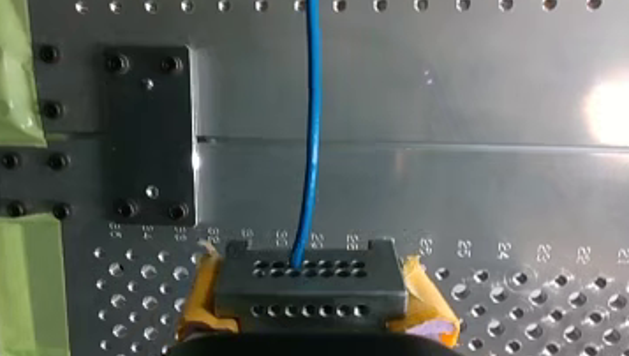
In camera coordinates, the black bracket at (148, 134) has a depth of 29.4 cm.
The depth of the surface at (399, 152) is 28.3 cm.
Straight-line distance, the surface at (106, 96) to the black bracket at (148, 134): 3.2 cm.
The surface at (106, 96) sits 29.5 cm from the camera.
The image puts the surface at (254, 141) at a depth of 29.1 cm.
